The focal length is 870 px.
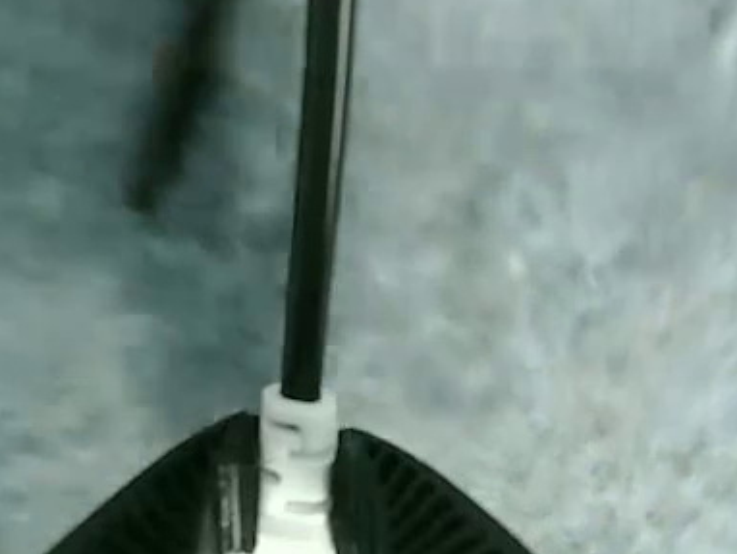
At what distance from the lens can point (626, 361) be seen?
14.1 cm

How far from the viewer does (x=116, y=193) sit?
132 millimetres

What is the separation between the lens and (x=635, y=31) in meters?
0.123

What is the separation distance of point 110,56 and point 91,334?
0.146 feet

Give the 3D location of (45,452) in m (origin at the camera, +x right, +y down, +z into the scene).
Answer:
(-0.055, 0.030, 0.148)

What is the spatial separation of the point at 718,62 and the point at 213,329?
0.281ft

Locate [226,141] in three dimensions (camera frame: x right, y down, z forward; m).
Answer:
(-0.021, -0.020, 0.129)

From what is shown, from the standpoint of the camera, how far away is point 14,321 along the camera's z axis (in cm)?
14.0

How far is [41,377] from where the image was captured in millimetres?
143

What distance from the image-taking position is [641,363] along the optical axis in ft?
0.462

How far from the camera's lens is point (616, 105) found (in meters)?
0.127

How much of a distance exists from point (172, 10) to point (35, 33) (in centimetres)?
2.0

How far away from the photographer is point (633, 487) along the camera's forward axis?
0.488ft

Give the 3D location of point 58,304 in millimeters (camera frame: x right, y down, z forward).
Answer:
(-50, 4, 139)

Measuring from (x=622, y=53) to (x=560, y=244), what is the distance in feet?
0.096

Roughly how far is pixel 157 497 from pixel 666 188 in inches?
3.34

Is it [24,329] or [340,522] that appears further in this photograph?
[24,329]

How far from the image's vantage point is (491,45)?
124mm

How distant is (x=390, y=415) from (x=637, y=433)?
4.1 centimetres
